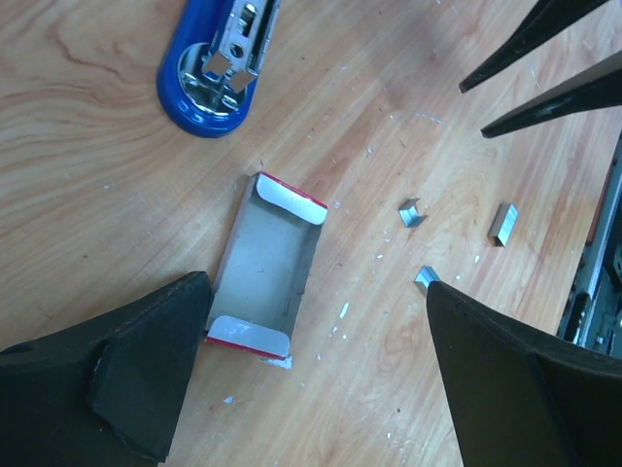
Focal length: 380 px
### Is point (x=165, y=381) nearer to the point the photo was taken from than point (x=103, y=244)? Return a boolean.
True

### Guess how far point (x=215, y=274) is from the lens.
15.7 cm

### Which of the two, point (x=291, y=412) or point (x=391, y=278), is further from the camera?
Point (x=391, y=278)

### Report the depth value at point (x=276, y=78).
17.9 cm

